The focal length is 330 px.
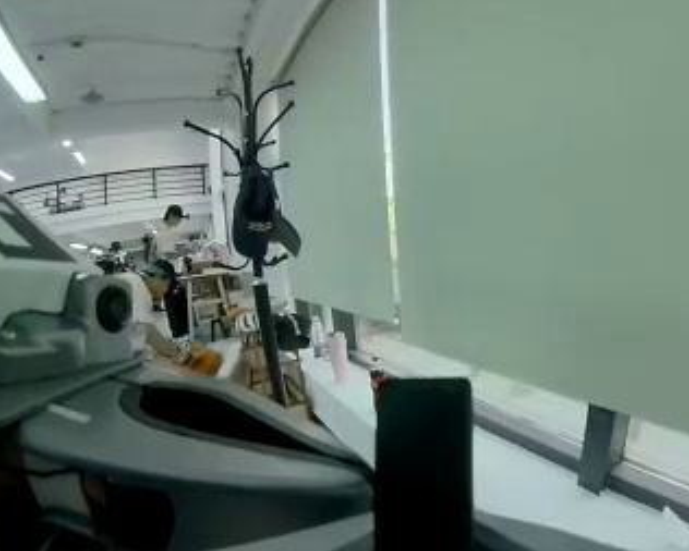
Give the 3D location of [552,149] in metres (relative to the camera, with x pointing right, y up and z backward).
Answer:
(0.471, 0.326, -0.678)

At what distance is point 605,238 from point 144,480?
788mm

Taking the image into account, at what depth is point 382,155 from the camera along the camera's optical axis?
1395mm

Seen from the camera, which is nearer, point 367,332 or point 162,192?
point 367,332

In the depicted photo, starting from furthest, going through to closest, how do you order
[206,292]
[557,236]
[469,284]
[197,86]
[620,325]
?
[206,292]
[197,86]
[469,284]
[557,236]
[620,325]

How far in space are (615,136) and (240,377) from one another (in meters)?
2.584

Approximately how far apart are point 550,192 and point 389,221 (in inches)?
29.57

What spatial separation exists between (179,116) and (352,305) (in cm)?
329.9

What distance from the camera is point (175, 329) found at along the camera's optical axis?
4.027 meters

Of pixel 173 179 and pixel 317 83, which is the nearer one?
pixel 317 83

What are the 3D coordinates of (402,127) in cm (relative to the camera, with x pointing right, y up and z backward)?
(19.9, 57.6, -125.0)

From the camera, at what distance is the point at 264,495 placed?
0.263 ft

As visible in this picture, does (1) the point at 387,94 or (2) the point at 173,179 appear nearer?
(1) the point at 387,94

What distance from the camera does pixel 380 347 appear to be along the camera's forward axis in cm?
209.6

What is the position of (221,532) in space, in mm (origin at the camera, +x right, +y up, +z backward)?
(-39, -68, -76)

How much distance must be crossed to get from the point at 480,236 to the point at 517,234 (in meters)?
0.137

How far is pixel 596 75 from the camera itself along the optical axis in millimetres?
558

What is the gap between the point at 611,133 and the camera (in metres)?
0.541

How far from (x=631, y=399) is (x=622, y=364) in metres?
0.083

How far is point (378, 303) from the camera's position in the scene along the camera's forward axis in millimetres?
1520

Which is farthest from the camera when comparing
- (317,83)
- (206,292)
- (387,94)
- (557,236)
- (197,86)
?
(206,292)

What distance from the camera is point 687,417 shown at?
1.225ft

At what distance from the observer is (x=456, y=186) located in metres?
0.996
